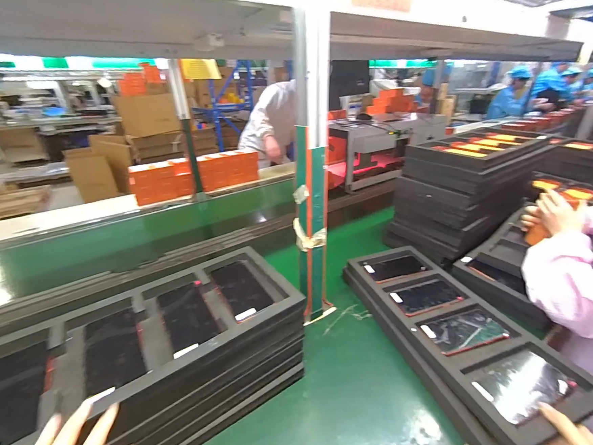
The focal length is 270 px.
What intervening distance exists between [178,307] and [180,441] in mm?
192

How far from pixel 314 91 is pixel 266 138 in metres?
1.435

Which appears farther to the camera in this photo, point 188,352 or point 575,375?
point 575,375

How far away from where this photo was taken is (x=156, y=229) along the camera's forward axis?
140.3 cm

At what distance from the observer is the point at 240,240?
1007mm

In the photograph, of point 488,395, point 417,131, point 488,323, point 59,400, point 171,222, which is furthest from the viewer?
point 417,131

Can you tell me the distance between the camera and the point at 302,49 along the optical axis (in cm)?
41.7

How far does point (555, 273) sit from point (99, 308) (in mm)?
927

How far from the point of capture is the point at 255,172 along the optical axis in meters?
1.675

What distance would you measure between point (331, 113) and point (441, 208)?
1156 mm

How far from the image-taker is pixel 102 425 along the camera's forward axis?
0.908ft

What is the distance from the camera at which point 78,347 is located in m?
0.425

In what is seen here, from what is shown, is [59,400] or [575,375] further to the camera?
[575,375]

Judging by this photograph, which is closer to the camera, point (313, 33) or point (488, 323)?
point (313, 33)

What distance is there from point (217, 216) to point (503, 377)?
53.81 inches

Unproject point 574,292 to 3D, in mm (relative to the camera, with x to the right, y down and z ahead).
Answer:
(568, 142, 552)

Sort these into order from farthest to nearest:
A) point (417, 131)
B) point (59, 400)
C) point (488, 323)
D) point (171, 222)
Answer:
point (417, 131)
point (171, 222)
point (488, 323)
point (59, 400)

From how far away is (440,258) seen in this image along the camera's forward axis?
31.86 inches

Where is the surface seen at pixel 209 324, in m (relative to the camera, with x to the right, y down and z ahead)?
(-0.144, 0.168, 0.445)

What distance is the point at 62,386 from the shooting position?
0.358 metres

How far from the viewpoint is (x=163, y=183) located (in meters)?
1.401

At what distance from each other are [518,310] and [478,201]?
341mm

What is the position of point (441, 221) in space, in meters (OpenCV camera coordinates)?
(0.417, -0.002, 0.776)
